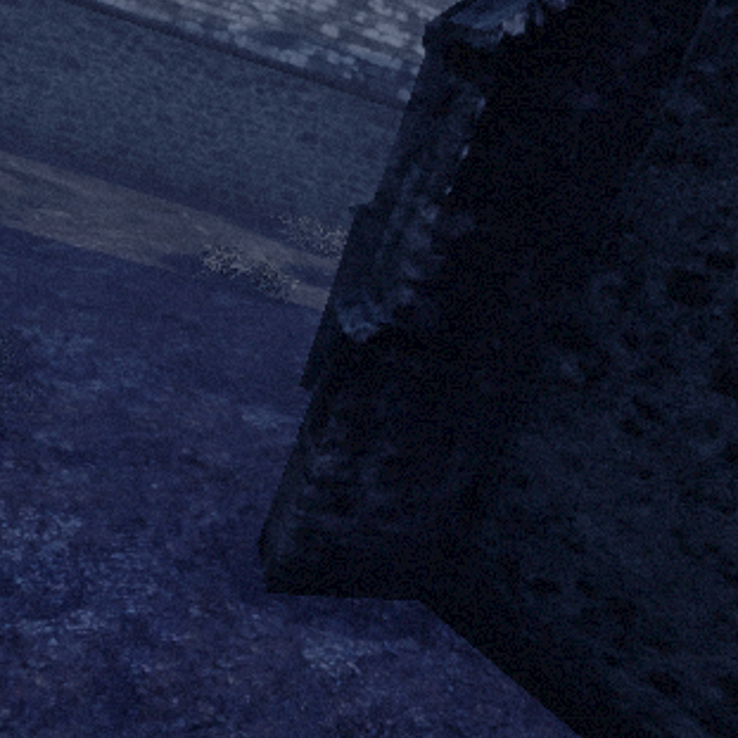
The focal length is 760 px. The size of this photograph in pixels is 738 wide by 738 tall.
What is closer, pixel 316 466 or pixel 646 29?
pixel 646 29

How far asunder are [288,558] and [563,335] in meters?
2.56

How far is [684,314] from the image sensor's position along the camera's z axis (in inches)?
185

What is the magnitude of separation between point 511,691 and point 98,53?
13.9 metres

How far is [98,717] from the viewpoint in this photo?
169 inches

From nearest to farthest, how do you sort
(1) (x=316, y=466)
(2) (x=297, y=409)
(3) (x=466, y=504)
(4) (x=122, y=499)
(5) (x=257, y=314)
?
(1) (x=316, y=466), (3) (x=466, y=504), (4) (x=122, y=499), (2) (x=297, y=409), (5) (x=257, y=314)

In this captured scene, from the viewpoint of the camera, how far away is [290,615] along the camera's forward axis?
559 centimetres

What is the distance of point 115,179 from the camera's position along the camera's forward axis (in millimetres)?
14961

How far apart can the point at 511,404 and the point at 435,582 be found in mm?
1671

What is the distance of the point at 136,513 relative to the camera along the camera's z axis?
6.10 metres

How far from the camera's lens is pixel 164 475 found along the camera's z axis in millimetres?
6696

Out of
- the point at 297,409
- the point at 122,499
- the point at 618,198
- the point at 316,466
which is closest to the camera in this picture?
the point at 618,198

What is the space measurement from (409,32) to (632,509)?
42.5 feet

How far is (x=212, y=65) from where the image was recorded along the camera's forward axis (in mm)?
14861

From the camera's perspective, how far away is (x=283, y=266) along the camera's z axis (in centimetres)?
1325

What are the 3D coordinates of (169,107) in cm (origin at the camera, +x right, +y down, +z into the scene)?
(-394, -502, 1515)

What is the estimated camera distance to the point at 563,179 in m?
4.82

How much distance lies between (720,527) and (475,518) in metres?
1.74

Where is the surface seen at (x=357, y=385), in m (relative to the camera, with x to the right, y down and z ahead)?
(-0.09, 0.13, 5.10)

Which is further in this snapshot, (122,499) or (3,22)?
(3,22)

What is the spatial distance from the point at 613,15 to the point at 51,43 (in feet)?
43.8

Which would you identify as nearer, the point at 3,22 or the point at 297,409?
the point at 297,409

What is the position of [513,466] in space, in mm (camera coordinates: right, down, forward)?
(1038, 731, 5536)
